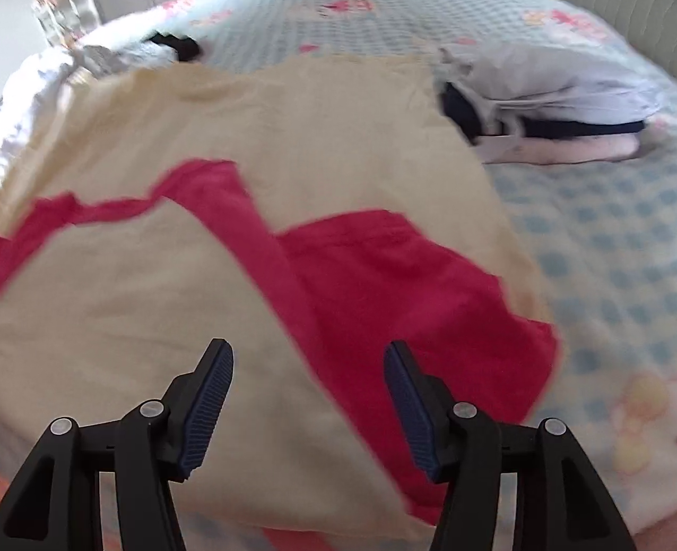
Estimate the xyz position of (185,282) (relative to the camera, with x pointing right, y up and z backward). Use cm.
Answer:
(-8.2, -0.4, -16.3)

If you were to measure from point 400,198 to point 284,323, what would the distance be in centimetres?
11.1

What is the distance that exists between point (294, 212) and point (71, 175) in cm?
25.5

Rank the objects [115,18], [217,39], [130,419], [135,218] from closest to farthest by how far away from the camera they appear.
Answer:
[130,419], [135,218], [217,39], [115,18]

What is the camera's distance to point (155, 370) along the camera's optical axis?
0.452 ft

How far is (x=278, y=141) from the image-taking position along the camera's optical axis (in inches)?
9.88

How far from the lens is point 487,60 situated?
8.64 inches

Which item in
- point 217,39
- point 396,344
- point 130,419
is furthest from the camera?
point 217,39

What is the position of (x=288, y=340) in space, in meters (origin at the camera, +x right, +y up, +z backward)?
(-0.021, -0.028, -0.140)

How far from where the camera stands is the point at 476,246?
171 mm

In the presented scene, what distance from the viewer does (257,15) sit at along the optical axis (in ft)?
1.852

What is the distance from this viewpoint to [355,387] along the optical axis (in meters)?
0.133

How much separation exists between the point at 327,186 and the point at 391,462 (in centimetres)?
17.4

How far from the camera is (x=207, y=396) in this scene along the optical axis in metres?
0.084

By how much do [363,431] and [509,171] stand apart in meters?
0.203

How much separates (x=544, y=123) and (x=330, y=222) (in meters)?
0.208

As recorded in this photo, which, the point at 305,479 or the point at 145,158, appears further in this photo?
the point at 145,158

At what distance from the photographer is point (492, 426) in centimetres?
7.0

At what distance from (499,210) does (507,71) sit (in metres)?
0.139

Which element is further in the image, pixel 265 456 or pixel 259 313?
pixel 259 313

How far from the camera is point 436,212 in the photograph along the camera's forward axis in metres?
0.191

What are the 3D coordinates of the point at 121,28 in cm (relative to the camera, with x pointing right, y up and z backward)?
(-74.6, 88.0, -70.6)

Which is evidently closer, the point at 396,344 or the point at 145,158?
the point at 396,344
